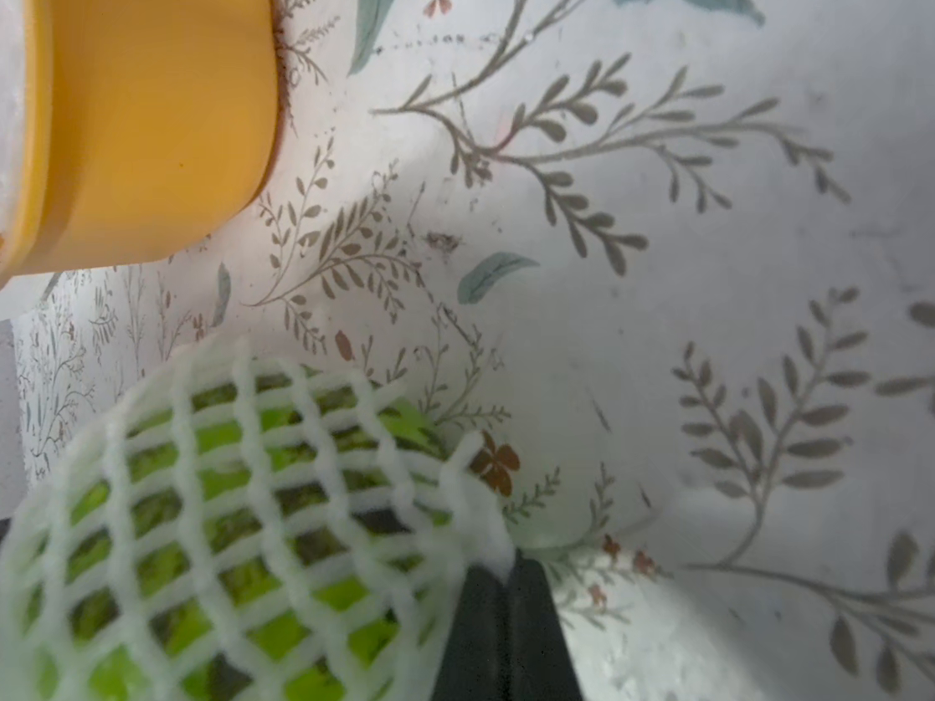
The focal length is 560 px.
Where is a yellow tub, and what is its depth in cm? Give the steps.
Pixel: (154, 92)
Opposite edges: (26, 38), (272, 38)
Span in the image = 272 - 26 = 246 px
True span ~ 6.4 cm
Distance from the camera = focal length * true span / span in the image = 560 * 6.4 / 246 = 14.6 cm
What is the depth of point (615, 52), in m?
0.104
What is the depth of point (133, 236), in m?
0.184
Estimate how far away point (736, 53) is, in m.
0.090
